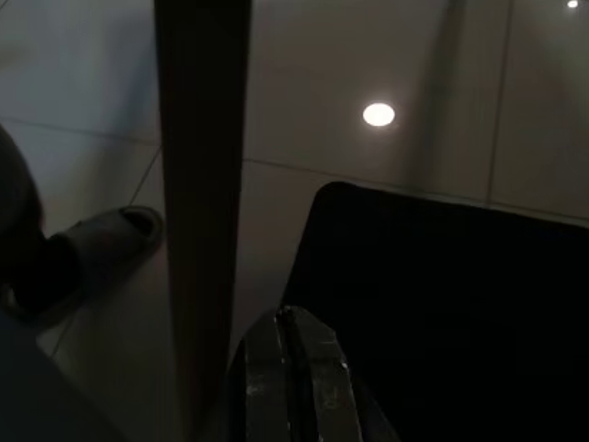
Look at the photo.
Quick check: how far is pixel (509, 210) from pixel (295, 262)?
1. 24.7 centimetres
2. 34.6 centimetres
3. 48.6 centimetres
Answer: 2
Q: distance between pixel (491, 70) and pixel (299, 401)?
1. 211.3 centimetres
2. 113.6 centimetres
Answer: 2
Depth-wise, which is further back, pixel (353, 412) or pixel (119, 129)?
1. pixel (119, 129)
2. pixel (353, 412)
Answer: 1
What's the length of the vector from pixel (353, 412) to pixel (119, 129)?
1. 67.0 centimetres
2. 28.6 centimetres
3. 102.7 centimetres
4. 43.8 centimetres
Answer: 3
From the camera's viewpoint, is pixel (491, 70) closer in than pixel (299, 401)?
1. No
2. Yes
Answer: 1
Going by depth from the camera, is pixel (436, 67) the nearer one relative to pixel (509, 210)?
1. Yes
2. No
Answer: 2
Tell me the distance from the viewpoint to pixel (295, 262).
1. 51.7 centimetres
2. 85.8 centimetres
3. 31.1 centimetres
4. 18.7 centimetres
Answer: 2
